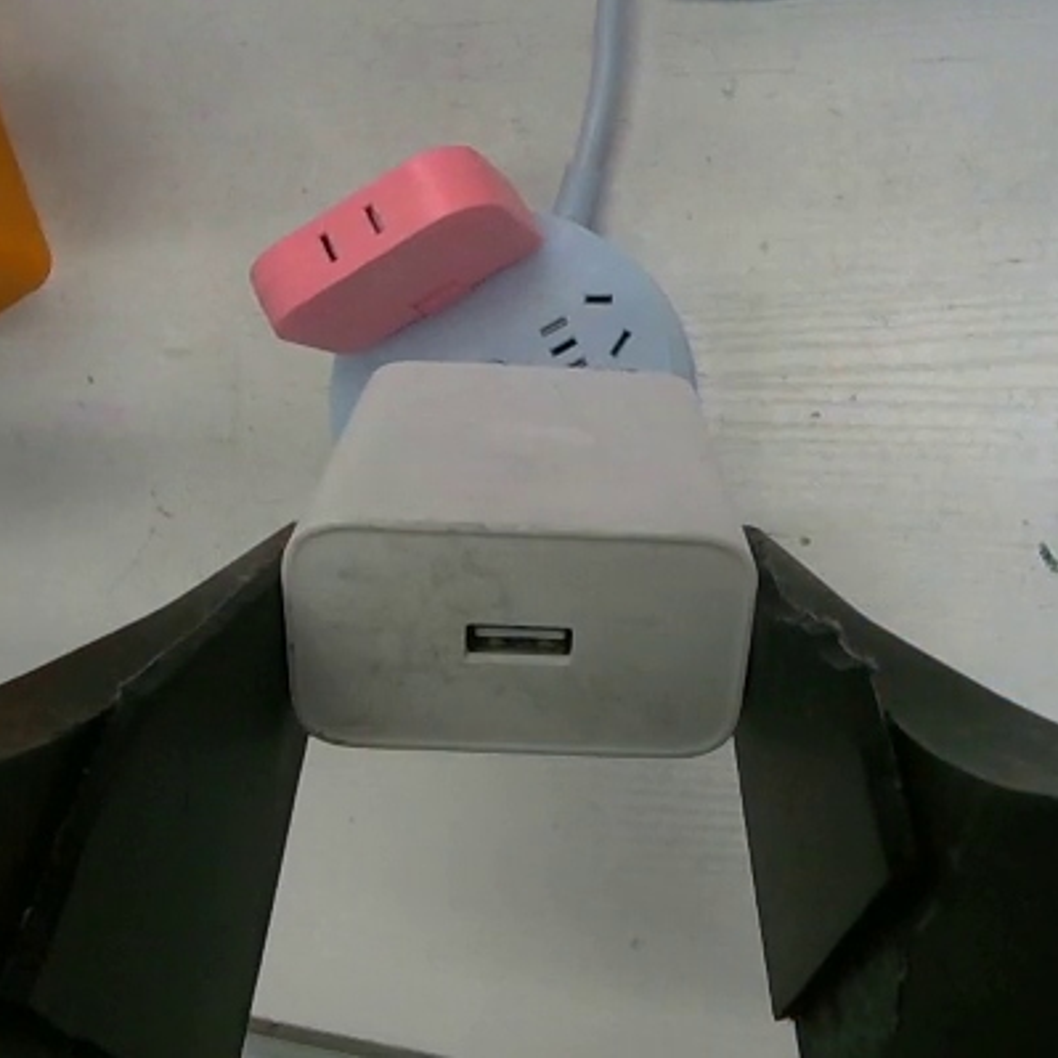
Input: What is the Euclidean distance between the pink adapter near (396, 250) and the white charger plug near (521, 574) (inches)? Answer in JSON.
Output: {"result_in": 5.5}
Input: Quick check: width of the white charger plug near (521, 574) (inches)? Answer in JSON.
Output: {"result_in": 2.0}
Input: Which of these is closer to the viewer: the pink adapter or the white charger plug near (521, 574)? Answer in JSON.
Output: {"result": "white charger plug"}
